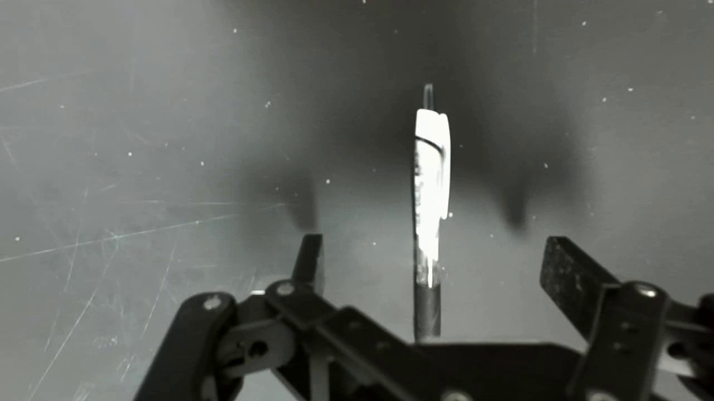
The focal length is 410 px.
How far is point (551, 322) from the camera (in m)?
0.204
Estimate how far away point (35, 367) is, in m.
0.198
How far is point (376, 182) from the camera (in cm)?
17.7
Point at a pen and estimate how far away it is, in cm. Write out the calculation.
Pixel: (429, 195)
Edges: (413, 212), (447, 212)
Apparent size = 447 - 413 = 34 px
Physical size ≈ 1.6 cm
Distance from the camera = focal length · physical size / apparent size = 410 · 1.6 / 34 = 19.3 cm
